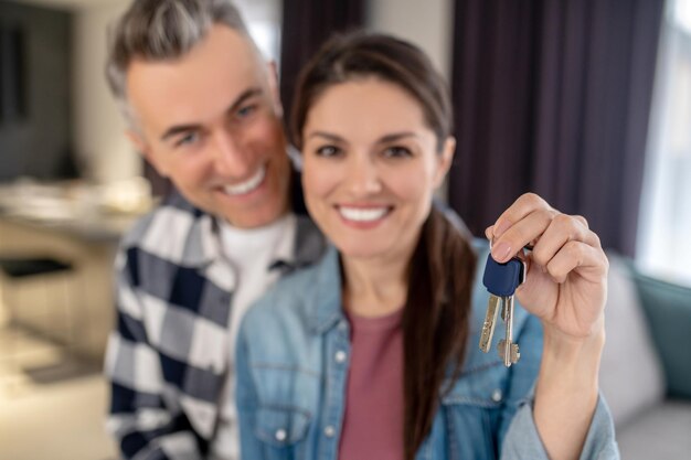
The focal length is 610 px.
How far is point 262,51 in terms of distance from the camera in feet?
3.19

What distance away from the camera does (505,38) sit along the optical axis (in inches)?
88.7

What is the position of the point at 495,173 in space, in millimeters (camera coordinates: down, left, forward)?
(-213, -565, 2311)

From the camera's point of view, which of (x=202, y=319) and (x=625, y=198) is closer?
(x=202, y=319)

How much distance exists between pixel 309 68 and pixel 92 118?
453 centimetres

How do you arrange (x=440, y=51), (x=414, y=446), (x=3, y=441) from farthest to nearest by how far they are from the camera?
(x=440, y=51) > (x=3, y=441) > (x=414, y=446)

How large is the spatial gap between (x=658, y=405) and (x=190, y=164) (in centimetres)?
69

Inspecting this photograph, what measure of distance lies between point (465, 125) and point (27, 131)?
3732 mm

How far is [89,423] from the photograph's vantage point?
2.22m

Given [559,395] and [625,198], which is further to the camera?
[625,198]

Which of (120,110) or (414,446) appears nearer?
(414,446)

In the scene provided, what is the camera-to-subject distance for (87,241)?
2377 mm

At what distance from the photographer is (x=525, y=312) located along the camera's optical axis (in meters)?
0.69

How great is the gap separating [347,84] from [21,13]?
477 cm

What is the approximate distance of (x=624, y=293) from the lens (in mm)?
960

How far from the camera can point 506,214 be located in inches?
18.1

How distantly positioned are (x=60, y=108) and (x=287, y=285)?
15.4 ft

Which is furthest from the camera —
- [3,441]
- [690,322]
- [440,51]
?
[440,51]

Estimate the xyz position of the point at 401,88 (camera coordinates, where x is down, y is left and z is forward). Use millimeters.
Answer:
(-168, -66, 729)

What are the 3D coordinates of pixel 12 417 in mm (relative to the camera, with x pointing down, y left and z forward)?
(678, 1202, 2209)

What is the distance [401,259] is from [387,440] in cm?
23

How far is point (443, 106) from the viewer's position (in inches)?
30.6

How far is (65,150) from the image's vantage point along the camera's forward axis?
4.98 metres
